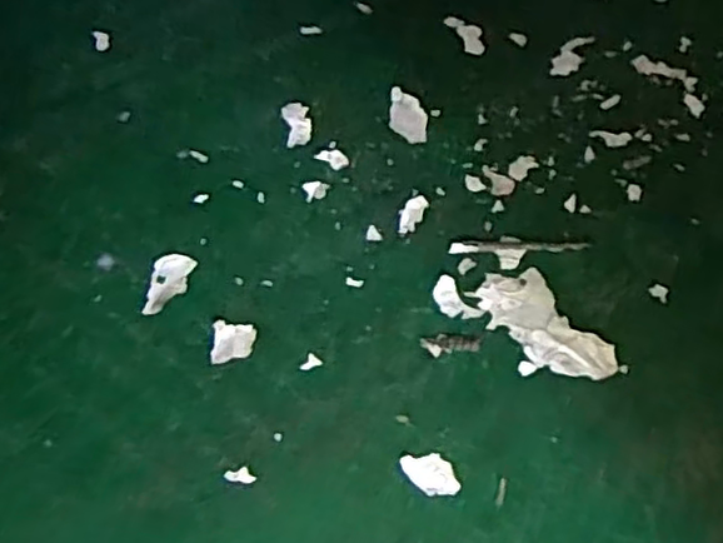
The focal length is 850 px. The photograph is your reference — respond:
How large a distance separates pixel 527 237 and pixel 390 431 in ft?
0.575

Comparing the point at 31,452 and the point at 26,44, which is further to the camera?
the point at 26,44

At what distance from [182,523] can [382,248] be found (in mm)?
232

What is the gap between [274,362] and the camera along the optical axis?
1.894ft

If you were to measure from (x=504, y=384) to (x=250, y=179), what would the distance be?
0.832ft

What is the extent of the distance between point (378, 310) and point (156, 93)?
0.283m

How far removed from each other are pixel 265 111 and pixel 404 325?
0.745ft

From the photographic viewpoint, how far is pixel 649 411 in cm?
53.5

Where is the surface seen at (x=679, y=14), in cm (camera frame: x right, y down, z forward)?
(27.1, -21.9, 71.4)

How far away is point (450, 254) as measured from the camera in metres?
0.608

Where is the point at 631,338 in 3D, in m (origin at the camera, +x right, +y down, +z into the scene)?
(0.180, 0.045, 0.561)

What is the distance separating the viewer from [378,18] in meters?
0.740

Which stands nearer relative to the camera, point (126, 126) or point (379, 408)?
point (379, 408)

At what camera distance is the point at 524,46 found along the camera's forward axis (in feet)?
2.322

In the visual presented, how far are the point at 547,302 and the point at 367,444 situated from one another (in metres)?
0.158

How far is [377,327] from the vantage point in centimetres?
58.5

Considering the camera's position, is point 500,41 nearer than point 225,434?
No

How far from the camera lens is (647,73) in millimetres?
674

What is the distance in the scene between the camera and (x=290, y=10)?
0.745 meters

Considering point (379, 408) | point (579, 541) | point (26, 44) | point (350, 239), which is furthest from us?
point (26, 44)

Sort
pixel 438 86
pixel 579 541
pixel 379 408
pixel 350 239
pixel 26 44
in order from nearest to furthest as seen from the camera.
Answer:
1. pixel 579 541
2. pixel 379 408
3. pixel 350 239
4. pixel 438 86
5. pixel 26 44

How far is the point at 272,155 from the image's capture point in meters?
0.671

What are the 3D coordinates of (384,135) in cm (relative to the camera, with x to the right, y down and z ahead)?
(1.8, -10.7, 67.1)
